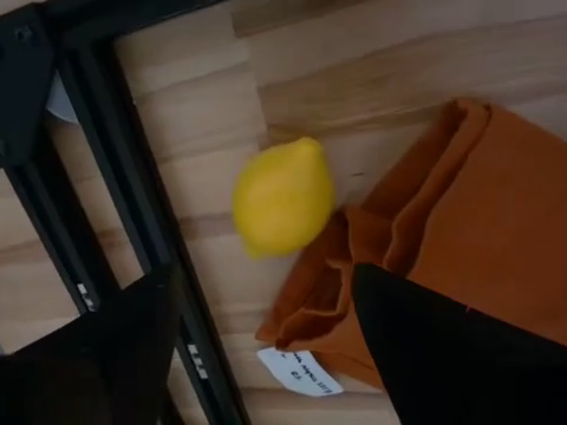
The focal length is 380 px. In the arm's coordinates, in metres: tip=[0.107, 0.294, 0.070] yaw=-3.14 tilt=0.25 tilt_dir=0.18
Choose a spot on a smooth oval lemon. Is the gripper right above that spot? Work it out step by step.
Smooth oval lemon: pixel (281, 196)
Going straight down, the gripper lands at: (288, 221)
Gap right in the image ≈ -0.004 m
Gap up in the image ≈ 0.010 m
Image right, in the arm's axes = (cos(yaw), sin(yaw)) = (cos(-3.14), sin(-3.14)) = (-1.000, -0.002)
Image up, in the arm's axes = (-sin(yaw), cos(yaw)) = (0.002, -1.000)
Move = gap right × image right + gap up × image up = -0.004 × (-1.000, -0.002) + 0.010 × (0.002, -1.000) = (0.004, -0.010) m
Goal = tip + move = (0.107, 0.294) + (0.004, -0.010) = (0.111, 0.284) m
Distance to move = √(0.004² + (-0.010)²) = 0.011 m
Lined up (within 0.02 m)? 0.011 < 0.02, so yes
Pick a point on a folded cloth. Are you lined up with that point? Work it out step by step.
Folded cloth: pixel (468, 224)
Going straight down, the gripper lands at: (288, 221)
Gap right in the image ≈ 0.071 m
Gap up in the image ≈ -0.004 m
Image right, in the arm's axes = (cos(yaw), sin(yaw)) = (cos(-3.14), sin(-3.14)) = (-1.000, -0.002)
Image up, in the arm's axes = (-sin(yaw), cos(yaw)) = (0.002, -1.000)
Move = gap right × image right + gap up × image up = 0.071 × (-1.000, -0.002) + (-0.004) × (0.002, -1.000) = (-0.071, 0.004) m
Goal = tip + move = (0.107, 0.294) + (-0.071, 0.004) = (0.036, 0.298) m
Distance to move = √((-0.071)² + 0.004²) = 0.071 m
Lined up (within 0.02 m)? 0.071 ≥ 0.02, so no
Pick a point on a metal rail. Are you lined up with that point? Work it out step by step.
Metal rail: pixel (131, 201)
Going straight down, the gripper lands at: (288, 221)
Gap right in the image ≈ -0.079 m
Gap up in the image ≈ -0.005 m (measured in the arm's xy plane; from this camera angle, the point appears above the landing spot)
Image right, in the arm's axes = (cos(yaw), sin(yaw)) = (cos(-3.14), sin(-3.14)) = (-1.000, -0.002)
Image up, in the arm's axes = (-sin(yaw), cos(yaw)) = (0.002, -1.000)
Move = gap right × image right + gap up × image up = -0.079 × (-1.000, -0.002) + (-0.005) × (0.002, -1.000) = (0.079, 0.005) m
Goal = tip + move = (0.107, 0.294) + (0.079, 0.005) = (0.186, 0.299) m
Distance to move = √(0.079² + 0.005²) = 0.079 m
Lined up (within 0.02 m)? 0.079 ≥ 0.02, so no
